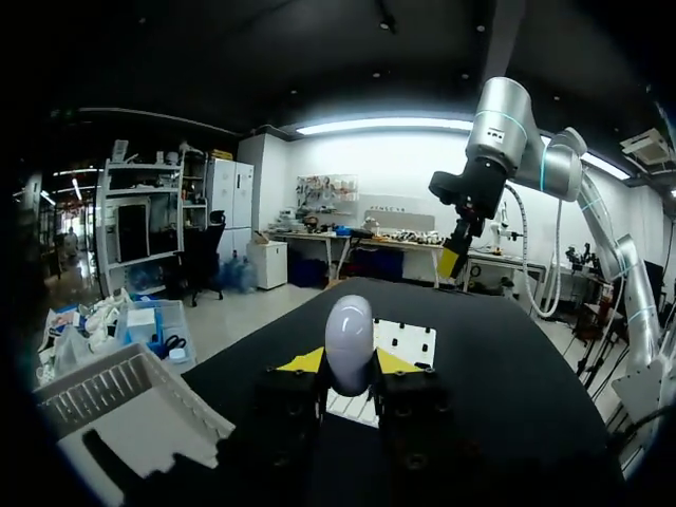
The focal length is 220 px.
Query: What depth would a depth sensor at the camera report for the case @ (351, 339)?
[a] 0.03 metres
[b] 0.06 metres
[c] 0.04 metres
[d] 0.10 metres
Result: [d]
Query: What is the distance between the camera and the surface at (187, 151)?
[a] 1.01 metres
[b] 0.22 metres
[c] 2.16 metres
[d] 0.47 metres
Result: [c]
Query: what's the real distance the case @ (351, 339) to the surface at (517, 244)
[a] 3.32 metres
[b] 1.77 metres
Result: [a]
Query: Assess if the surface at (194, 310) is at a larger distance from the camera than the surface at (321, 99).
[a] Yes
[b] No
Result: [b]
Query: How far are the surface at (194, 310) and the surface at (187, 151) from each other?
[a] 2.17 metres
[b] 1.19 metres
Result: [a]
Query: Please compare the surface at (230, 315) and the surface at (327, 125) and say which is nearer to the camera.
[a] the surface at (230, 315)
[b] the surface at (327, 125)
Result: [a]
